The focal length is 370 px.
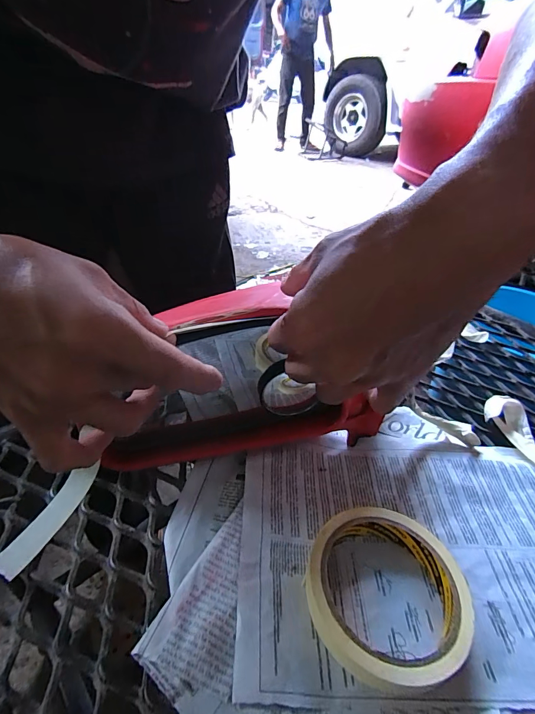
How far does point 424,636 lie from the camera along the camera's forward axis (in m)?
0.22

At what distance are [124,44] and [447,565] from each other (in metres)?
0.38

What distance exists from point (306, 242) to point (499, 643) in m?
2.27

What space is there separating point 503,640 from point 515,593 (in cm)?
3.5

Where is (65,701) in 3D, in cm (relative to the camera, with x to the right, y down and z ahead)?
(-10.2, 17.4, 18.8)

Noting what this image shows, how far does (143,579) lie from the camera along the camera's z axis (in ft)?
0.78

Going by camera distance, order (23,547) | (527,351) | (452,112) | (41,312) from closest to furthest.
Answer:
1. (41,312)
2. (23,547)
3. (527,351)
4. (452,112)

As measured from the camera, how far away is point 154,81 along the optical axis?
26.2cm

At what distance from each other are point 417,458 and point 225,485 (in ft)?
0.55

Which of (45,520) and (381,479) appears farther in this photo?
(381,479)

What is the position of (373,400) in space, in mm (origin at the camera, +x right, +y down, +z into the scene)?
(57, 23, 200)

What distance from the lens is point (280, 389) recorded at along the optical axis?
1.022ft

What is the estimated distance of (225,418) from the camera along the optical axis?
333 mm

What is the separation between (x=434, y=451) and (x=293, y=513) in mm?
146

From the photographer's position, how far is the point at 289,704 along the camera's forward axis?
0.19 metres

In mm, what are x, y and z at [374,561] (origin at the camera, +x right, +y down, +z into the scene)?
(73, 140, 255)

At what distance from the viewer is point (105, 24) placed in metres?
0.21

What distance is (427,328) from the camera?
0.16 m

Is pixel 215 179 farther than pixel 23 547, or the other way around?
pixel 215 179

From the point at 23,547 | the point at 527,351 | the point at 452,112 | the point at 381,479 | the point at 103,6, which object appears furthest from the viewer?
the point at 452,112

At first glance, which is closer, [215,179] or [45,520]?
[45,520]

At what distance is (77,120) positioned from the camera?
311 millimetres

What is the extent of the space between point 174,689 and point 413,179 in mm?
1575
